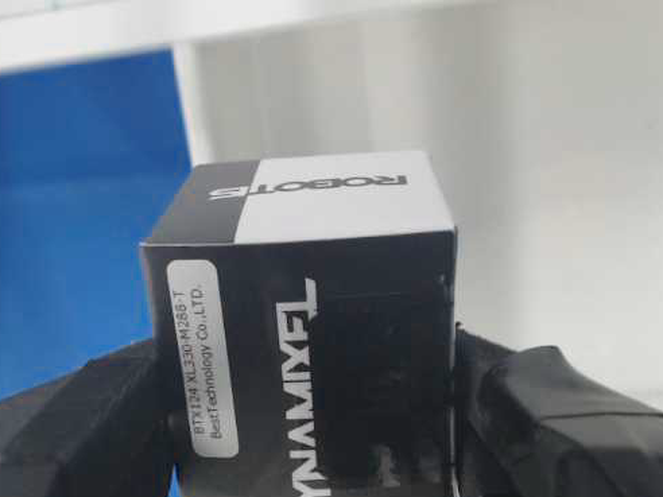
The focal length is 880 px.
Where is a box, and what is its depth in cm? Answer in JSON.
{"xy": [301, 272], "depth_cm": 13.1}
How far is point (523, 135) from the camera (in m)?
0.346
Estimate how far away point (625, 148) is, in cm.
33.9
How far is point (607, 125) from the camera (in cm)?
33.8
